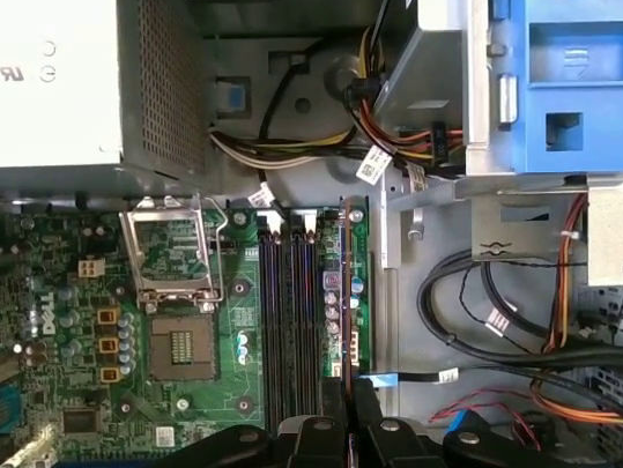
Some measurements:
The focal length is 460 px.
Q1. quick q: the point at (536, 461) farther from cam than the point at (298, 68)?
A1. Nope

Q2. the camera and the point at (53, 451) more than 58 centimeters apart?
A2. Nope

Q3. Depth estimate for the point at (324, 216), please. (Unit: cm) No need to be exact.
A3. 28

